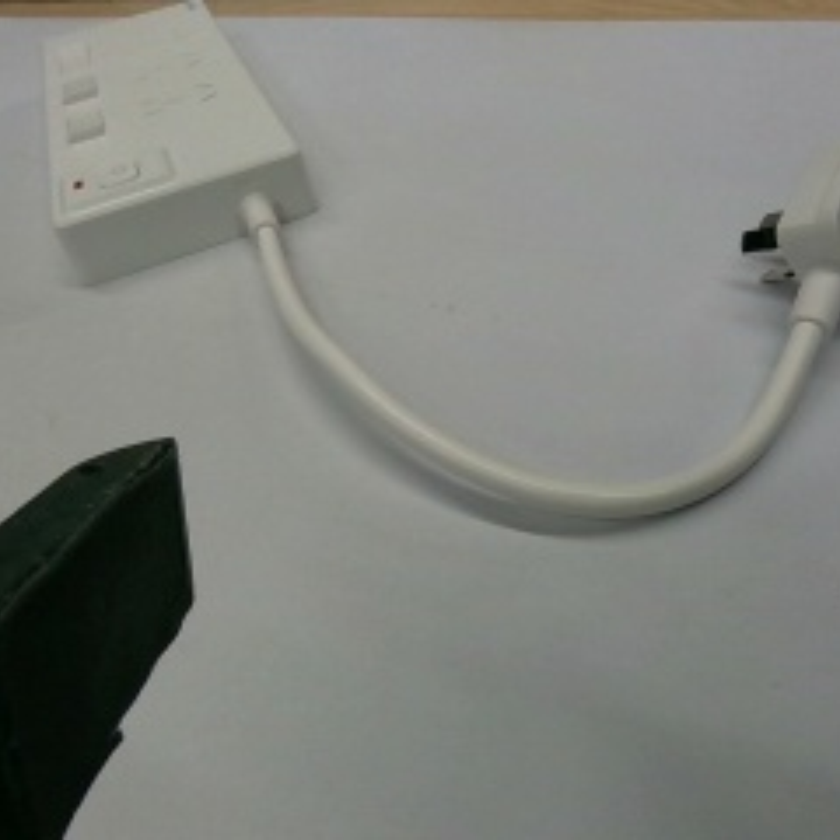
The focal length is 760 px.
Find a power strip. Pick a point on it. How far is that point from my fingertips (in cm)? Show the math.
Where the fingertips would meet: at (513, 463), depth ≈ 11.2 cm
Power strip: at (169, 138), depth ≈ 28.1 cm
Ahead = object depth - fingertip depth = 28.1 - 11.2 = 16.9 cm
Right of the fingertips ≈ -11.4 cm
Down from the fingertips ≈ -11.1 cm
Straight-line distance = sqrt(ahead^2 + right^2 + down^2) = sqrt(16.9^2 + (-11.4)^2 + (-11.1)^2) = 23.2 cm
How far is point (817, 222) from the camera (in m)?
0.185
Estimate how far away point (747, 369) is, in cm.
19.4
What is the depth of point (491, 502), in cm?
17.4
